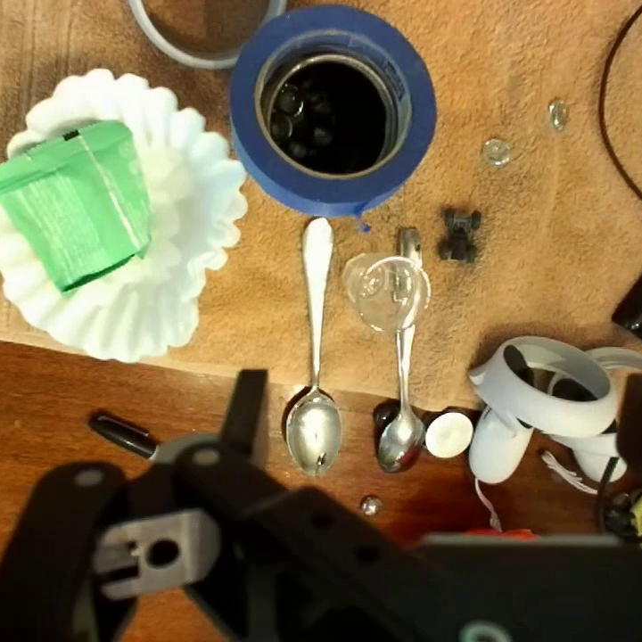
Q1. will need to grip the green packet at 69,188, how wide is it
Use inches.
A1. 3.0 in

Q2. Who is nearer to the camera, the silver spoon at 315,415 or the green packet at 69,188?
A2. The green packet

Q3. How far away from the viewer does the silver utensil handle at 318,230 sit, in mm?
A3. 454 mm

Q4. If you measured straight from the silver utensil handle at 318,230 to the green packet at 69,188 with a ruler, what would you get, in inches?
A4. 6.5 in

